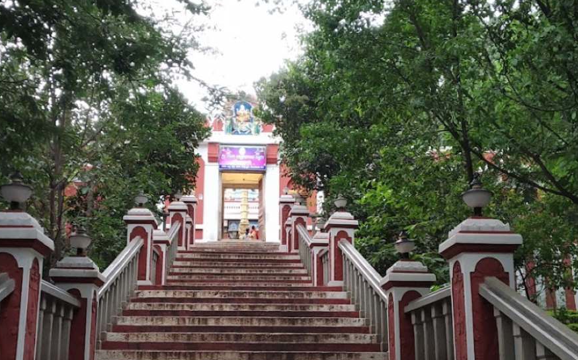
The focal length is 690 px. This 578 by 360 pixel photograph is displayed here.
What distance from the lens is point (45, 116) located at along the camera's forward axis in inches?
244

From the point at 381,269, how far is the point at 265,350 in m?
7.00

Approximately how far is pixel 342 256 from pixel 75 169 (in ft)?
14.4

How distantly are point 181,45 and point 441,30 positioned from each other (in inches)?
119

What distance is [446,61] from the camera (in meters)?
7.26

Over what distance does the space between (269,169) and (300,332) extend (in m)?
19.6

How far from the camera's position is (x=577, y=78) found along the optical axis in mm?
6063

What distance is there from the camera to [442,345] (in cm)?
520

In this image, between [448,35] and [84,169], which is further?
[84,169]

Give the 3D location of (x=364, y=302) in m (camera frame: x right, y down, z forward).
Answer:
(0.90, 1.45, 8.22)

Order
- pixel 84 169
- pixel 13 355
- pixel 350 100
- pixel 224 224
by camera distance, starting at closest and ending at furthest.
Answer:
pixel 13 355, pixel 350 100, pixel 84 169, pixel 224 224

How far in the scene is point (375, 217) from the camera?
1202cm

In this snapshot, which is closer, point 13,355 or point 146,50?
point 13,355

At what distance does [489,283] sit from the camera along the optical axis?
441 centimetres

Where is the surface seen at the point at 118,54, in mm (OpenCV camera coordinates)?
(-1447, -1065, 5895)

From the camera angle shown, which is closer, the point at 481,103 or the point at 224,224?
the point at 481,103

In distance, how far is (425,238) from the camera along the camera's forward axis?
42.5 ft

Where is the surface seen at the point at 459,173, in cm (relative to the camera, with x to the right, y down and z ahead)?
(234, -10, 951)

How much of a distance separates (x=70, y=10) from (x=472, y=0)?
4.34 metres

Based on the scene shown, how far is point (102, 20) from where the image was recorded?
675 centimetres

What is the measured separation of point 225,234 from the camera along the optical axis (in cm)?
3709

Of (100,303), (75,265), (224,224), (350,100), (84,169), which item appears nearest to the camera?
(75,265)

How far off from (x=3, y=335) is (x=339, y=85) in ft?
18.4
